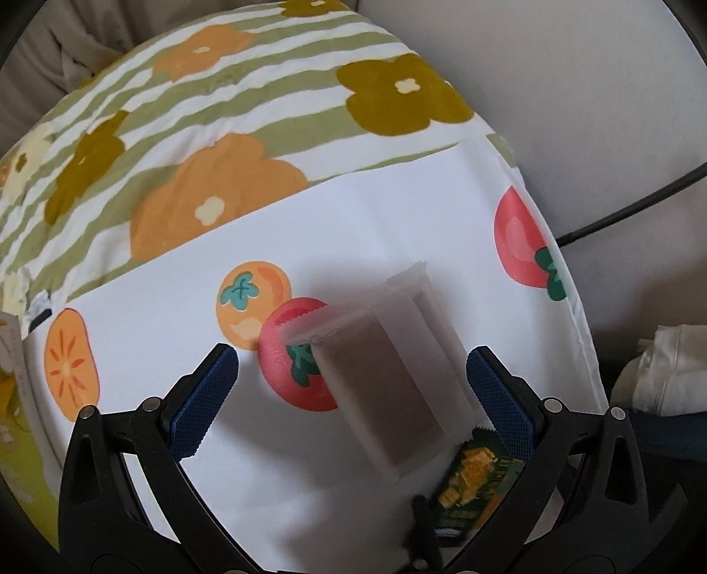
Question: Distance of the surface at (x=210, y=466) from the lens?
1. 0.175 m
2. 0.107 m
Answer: 2. 0.107 m

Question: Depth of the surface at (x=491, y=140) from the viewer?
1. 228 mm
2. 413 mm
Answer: 2. 413 mm

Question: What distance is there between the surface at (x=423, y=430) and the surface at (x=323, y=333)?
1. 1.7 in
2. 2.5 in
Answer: 2. 2.5 in

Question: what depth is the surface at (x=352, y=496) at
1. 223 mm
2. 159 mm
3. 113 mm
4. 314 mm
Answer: 3. 113 mm

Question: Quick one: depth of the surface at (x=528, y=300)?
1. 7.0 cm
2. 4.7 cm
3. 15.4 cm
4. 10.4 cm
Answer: 3. 15.4 cm

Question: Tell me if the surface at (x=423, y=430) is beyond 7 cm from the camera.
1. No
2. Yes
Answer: 2. Yes

